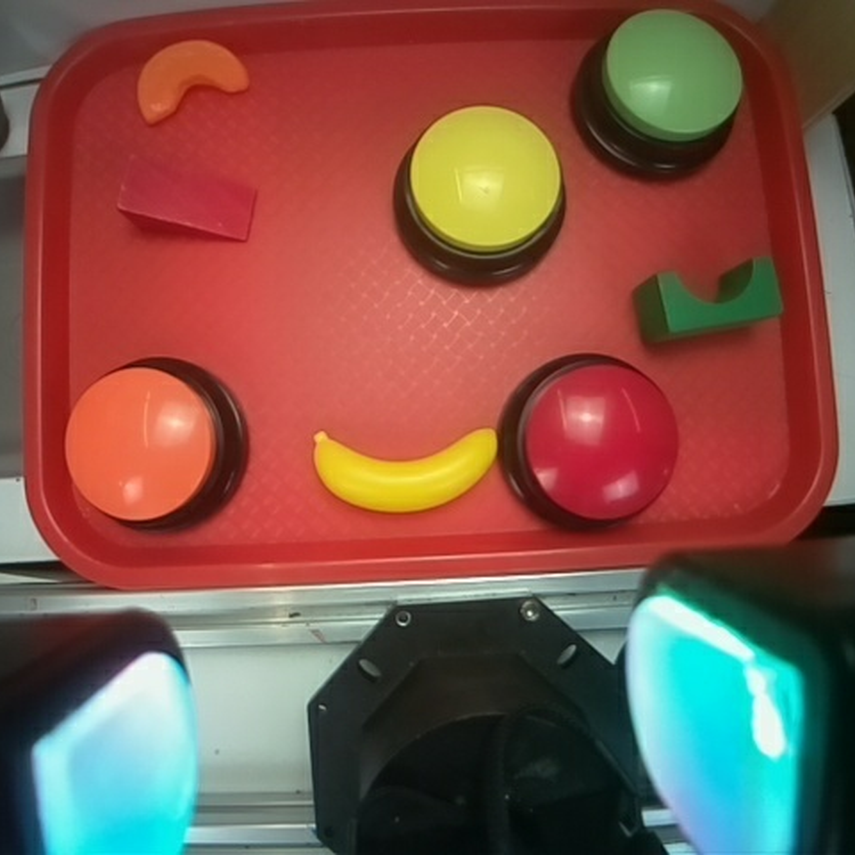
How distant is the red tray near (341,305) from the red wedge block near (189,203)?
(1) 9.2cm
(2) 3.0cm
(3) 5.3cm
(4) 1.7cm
(1) 9.2cm

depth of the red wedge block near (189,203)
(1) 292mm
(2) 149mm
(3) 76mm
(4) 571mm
(1) 292mm

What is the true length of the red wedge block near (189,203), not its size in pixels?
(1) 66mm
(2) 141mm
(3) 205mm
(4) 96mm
(1) 66mm

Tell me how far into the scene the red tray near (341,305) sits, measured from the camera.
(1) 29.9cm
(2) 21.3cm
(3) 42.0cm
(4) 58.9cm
(1) 29.9cm

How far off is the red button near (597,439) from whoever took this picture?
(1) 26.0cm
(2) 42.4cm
(1) 26.0cm

